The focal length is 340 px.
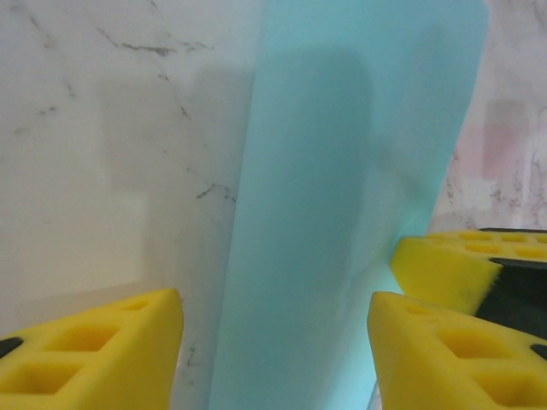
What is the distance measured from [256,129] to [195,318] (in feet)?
0.199

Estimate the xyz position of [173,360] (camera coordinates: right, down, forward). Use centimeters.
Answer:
(-2.6, 4.1, 8.8)

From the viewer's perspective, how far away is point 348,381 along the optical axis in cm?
15.0

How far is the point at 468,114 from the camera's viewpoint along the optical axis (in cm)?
16.8

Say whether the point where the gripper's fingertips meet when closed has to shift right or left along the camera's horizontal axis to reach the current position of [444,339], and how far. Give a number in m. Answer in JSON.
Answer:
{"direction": "right", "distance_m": 0.035}

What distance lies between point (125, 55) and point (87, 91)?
0.042 ft

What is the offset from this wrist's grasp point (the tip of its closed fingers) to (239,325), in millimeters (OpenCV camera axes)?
(-12, 11, 16)

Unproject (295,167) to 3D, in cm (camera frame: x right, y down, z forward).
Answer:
(0.8, -1.2, 11.2)

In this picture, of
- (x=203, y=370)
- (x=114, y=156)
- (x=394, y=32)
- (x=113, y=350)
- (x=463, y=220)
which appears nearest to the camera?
(x=113, y=350)

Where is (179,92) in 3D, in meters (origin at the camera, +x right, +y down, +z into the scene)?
(-0.025, -0.029, 0.088)

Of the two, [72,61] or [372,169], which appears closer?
[72,61]

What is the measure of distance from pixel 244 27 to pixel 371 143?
0.064 metres

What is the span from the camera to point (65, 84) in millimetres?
74

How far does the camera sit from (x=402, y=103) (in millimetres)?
137

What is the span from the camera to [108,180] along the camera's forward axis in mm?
82

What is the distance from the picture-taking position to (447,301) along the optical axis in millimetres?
105

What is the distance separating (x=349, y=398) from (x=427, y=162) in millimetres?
115

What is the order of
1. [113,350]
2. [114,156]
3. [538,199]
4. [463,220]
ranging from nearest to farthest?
[113,350]
[114,156]
[463,220]
[538,199]

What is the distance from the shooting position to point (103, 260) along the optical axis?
0.085m

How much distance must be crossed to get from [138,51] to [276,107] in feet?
0.137

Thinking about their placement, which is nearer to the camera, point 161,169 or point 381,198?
point 161,169

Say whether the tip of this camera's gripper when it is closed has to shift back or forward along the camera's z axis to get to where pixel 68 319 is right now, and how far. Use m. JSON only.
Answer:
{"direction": "back", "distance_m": 0.024}

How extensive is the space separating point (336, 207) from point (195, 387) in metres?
0.078

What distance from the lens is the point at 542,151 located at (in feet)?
0.741

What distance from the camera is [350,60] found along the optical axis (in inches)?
4.62

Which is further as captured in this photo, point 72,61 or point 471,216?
point 471,216

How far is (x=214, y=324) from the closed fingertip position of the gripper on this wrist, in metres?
0.024
